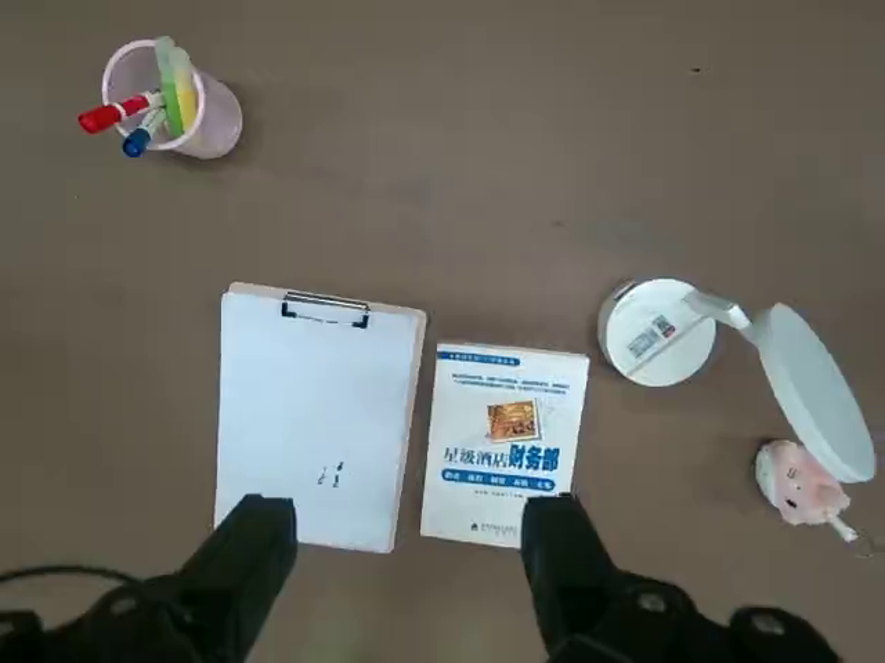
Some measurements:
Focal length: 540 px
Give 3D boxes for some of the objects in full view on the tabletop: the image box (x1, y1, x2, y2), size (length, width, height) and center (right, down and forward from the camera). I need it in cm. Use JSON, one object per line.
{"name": "white desk lamp", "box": [599, 279, 875, 482], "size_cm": [11.9, 10.8, 31.4], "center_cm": [22.3, 2.4, 44.7]}
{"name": "white book", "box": [420, 344, 589, 547], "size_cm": [24.5, 16.9, 1.8], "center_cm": [6.8, 13.7, 62.4]}

